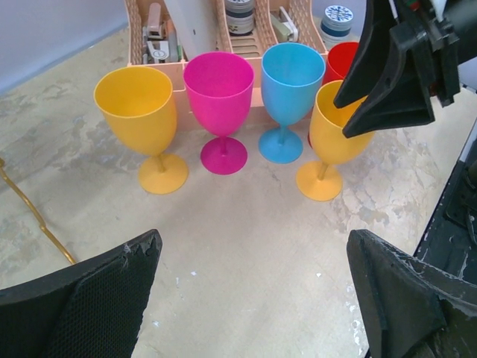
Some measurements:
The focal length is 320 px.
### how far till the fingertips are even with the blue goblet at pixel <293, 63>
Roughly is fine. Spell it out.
Thirty-four centimetres.

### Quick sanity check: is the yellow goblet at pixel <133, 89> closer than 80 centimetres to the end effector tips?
Yes.

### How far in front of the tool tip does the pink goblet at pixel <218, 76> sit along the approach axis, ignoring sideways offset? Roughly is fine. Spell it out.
Thirty centimetres.

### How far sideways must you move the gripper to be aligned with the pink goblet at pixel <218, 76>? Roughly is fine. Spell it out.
Seven centimetres left.

